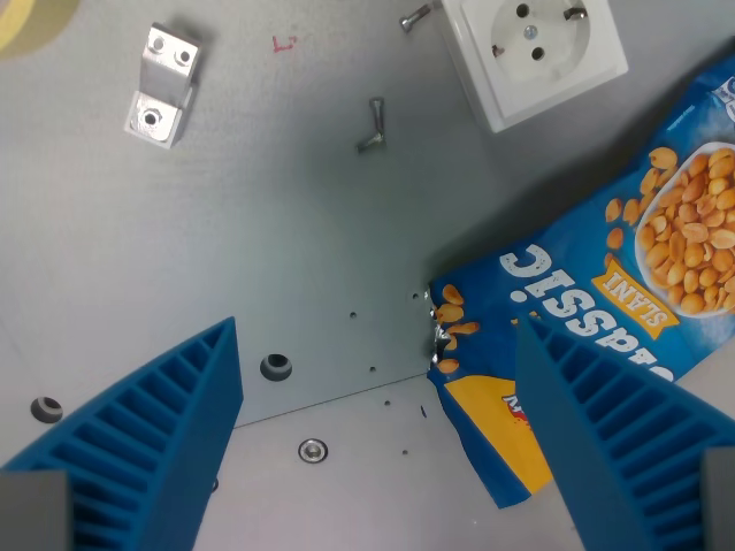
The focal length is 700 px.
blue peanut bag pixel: column 627, row 263
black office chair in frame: no
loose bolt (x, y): column 377, row 115
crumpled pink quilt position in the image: crumpled pink quilt not found
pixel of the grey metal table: column 230, row 252
